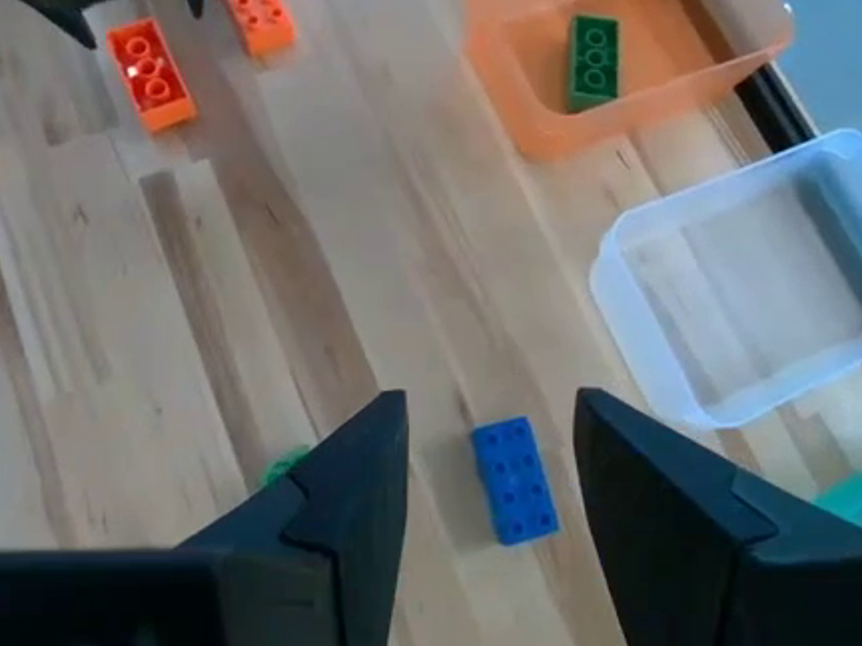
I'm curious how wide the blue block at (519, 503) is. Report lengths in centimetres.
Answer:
3.4 centimetres.
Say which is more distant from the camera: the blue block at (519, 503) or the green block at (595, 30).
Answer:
The green block.
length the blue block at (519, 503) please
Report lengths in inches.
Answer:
2.5 inches.
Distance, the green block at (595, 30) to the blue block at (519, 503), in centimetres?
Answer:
31.4 centimetres.
